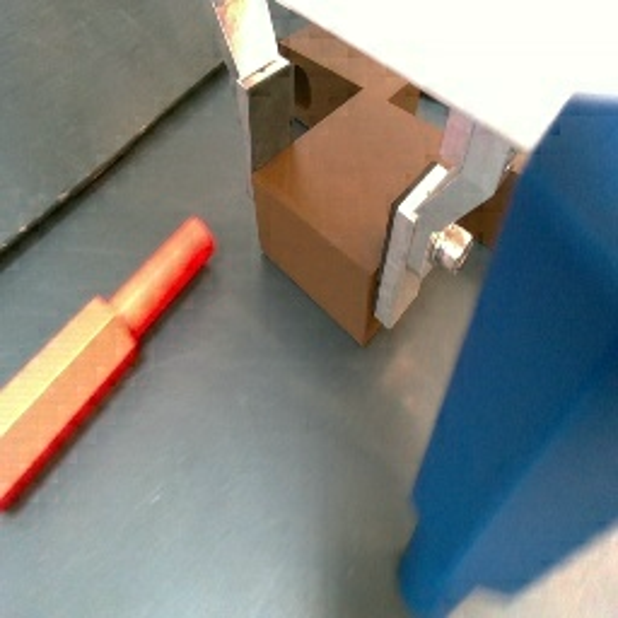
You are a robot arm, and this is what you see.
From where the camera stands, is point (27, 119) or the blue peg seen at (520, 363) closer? The blue peg seen at (520, 363).
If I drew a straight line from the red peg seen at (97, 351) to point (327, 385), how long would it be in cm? 8.1 cm.
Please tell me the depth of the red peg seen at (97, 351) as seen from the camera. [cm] 12.9 cm.
